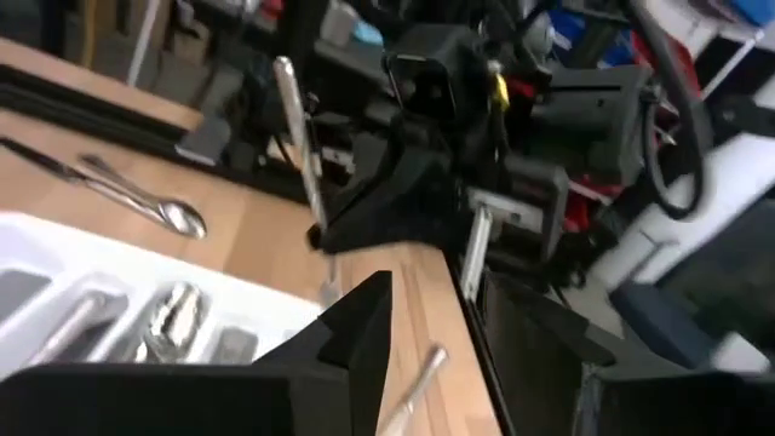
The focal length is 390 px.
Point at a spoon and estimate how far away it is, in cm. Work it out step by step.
Position in the image: (182, 218)
Endpoints: (84, 165), (206, 231)
Size in pixels = √((206 - 84)² + (231 - 165)²) = 139 px
True size ≈ 16.3 cm
Distance = focal length × true size / size in pixels = 390 × 16.3 / 139 = 45.7 cm
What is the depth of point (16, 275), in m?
0.325
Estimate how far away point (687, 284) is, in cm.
172.7
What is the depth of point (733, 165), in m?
1.622
